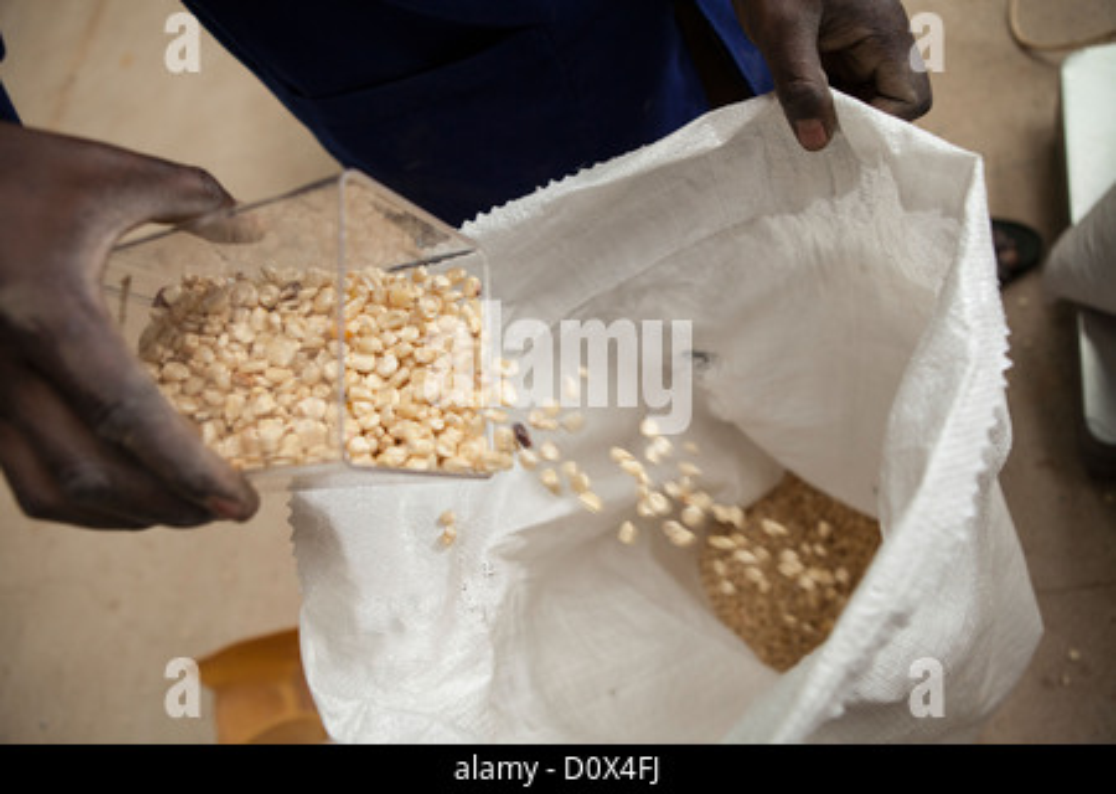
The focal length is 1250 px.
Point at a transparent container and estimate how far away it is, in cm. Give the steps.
Position in the image: (318, 336)
Edge pixels: (105, 276), (487, 385)
Apparent size = sqrt((487 - 105)^2 + (385 - 276)^2) = 397 px
True size: about 21.8 cm
Distance from the camera = focal length * true size / apparent size = 1250 * 21.8 / 397 = 68.6 cm
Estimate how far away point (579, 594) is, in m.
0.85
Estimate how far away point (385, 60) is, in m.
0.78
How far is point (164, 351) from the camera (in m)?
0.67
